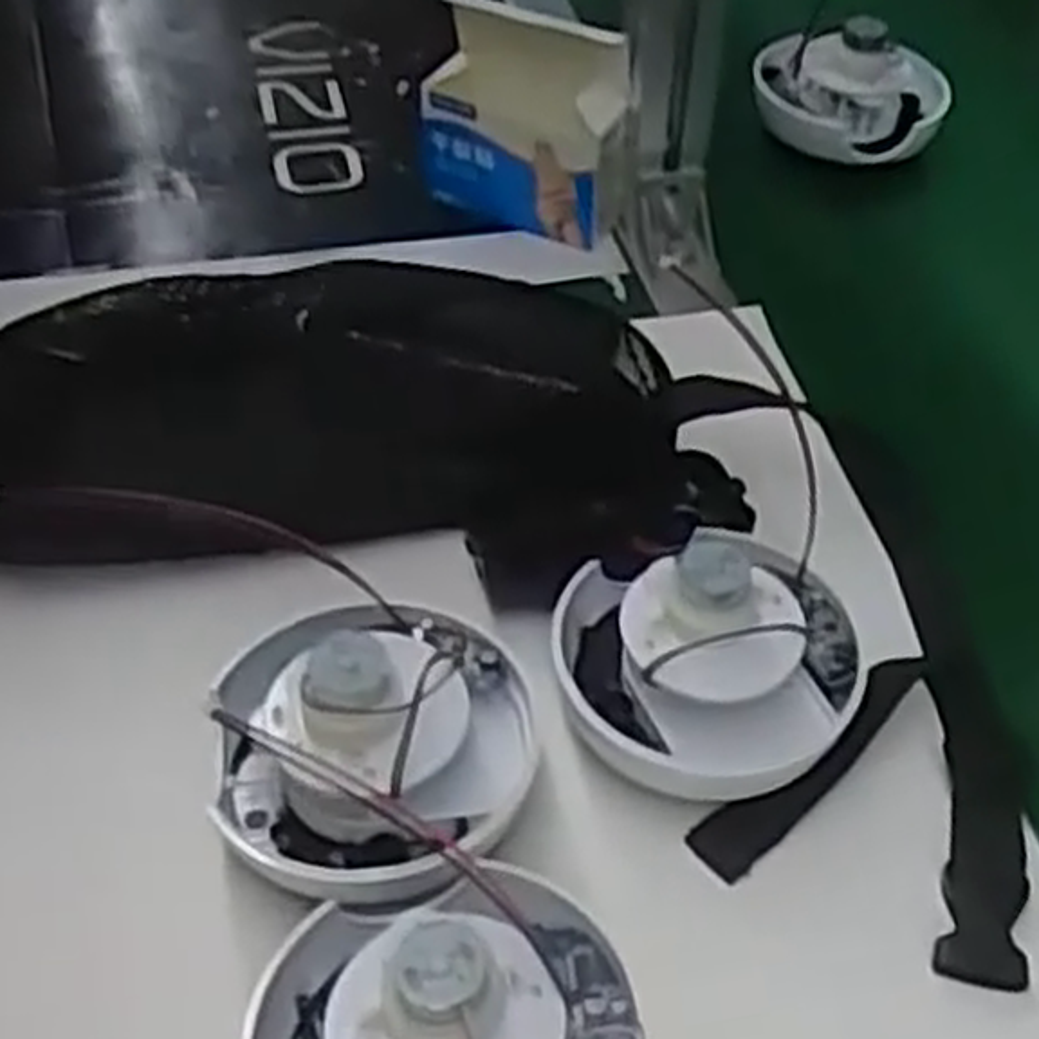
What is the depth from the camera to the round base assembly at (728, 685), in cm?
49.9
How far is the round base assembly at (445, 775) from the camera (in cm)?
45.8
